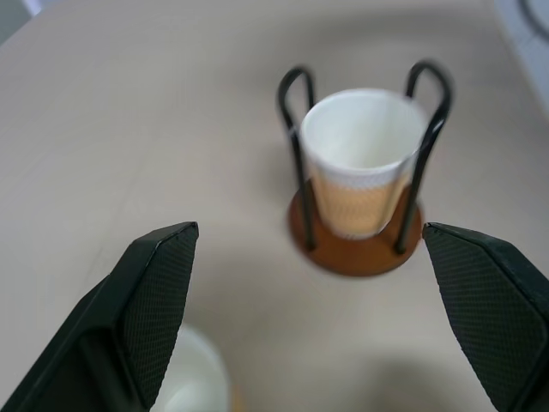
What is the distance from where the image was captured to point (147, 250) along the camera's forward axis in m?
0.074

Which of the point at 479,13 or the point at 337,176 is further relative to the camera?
the point at 479,13

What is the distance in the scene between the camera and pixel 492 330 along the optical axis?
71 millimetres

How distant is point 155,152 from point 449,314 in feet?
1.112

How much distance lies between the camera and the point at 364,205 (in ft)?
0.707

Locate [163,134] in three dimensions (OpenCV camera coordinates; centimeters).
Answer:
(-12.5, -8.2, 38.1)

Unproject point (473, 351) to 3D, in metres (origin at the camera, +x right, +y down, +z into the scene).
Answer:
(0.047, 0.034, 0.079)

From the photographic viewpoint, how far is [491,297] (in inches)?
2.82

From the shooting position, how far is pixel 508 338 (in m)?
0.067

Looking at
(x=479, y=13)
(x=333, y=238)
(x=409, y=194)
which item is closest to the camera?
(x=409, y=194)

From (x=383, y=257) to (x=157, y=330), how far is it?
20.7cm

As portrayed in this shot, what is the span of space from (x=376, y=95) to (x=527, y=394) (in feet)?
0.618

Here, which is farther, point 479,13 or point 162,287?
point 479,13

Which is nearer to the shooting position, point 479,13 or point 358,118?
point 358,118

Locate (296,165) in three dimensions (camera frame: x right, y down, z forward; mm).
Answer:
(13, -25, 204)

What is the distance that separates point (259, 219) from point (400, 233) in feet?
0.389

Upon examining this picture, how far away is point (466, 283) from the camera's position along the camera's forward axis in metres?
0.081

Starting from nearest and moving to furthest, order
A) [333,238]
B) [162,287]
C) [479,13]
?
[162,287], [333,238], [479,13]

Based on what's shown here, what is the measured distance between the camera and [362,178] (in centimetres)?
19.2

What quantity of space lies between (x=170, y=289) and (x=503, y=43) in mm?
467

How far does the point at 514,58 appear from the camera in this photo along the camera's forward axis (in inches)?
14.41

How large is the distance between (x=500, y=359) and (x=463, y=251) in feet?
0.081

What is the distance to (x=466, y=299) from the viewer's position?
81 millimetres
